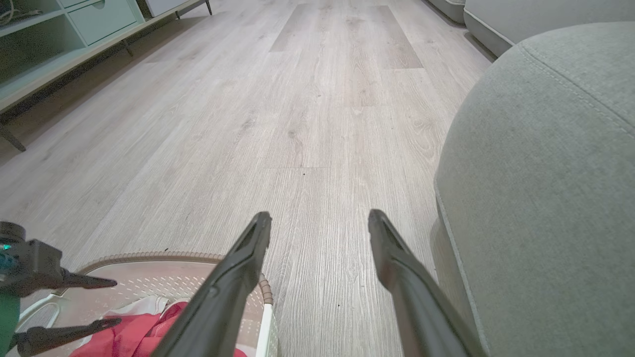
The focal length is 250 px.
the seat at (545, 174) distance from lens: 195 millimetres
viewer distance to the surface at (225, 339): 67 millimetres
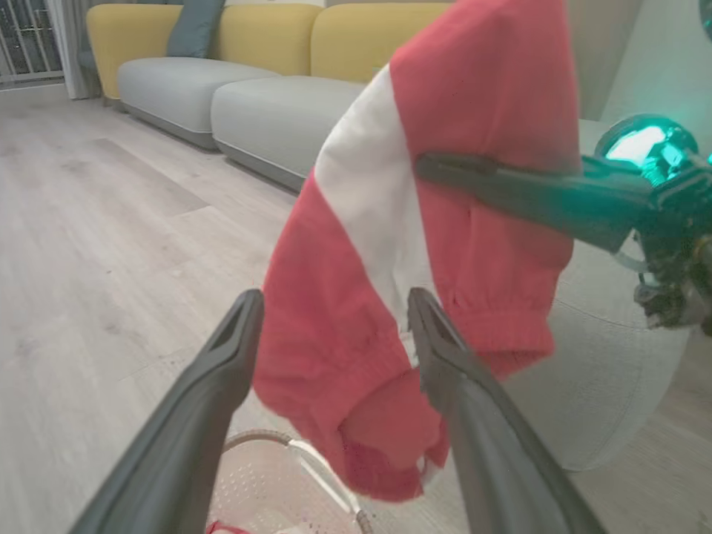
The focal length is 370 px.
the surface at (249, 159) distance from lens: 1595 millimetres
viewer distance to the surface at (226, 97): 1578 millimetres
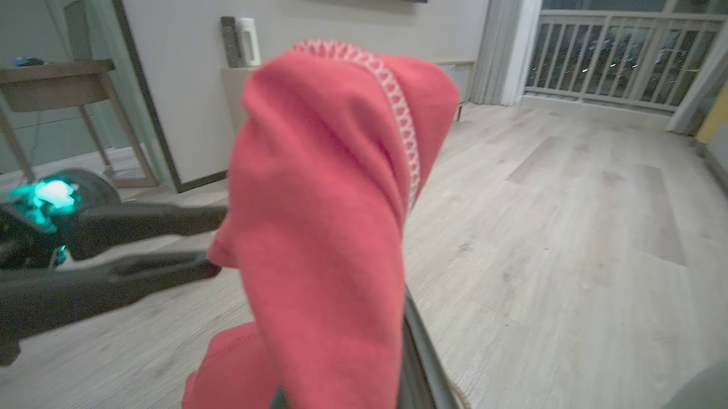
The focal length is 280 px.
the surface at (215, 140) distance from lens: 1452 millimetres
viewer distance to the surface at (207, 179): 1486 millimetres
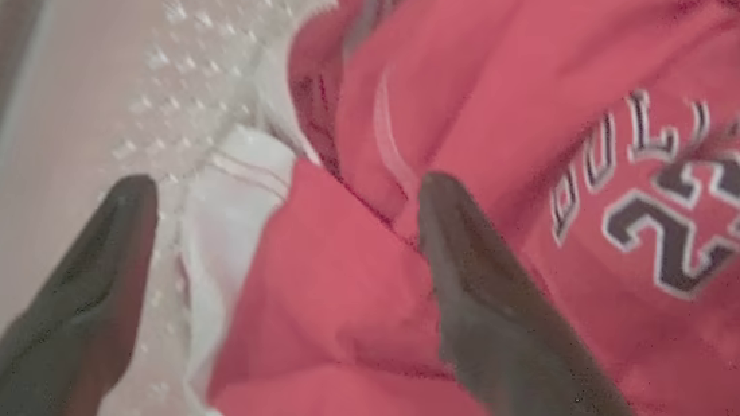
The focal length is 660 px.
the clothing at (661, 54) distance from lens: 167 millimetres
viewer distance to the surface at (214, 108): 199 millimetres
